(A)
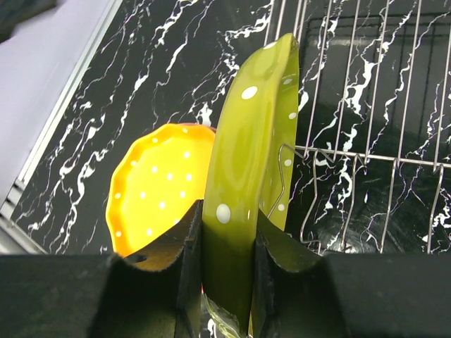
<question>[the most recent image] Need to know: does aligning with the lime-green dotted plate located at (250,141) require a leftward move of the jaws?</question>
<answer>no</answer>
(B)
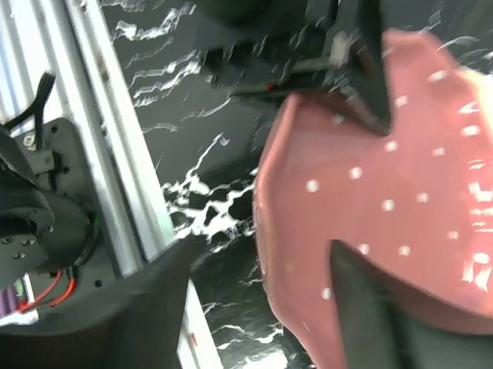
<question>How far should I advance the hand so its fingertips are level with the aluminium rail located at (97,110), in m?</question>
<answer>around 0.202 metres</answer>
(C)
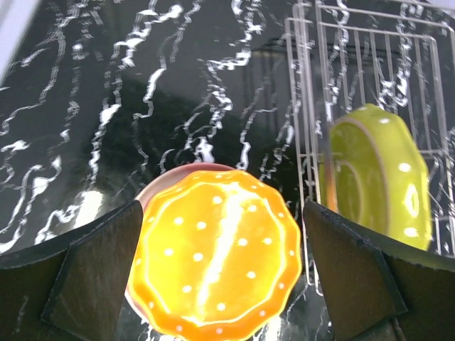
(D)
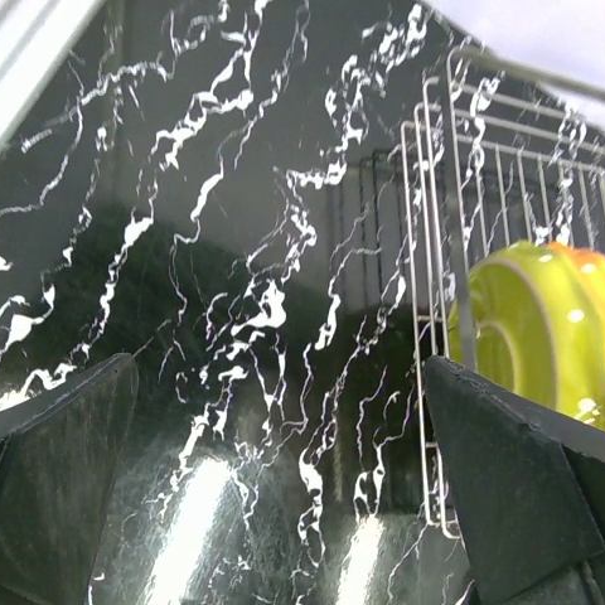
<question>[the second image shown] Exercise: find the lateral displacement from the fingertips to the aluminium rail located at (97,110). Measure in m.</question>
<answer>left 0.149 metres</answer>
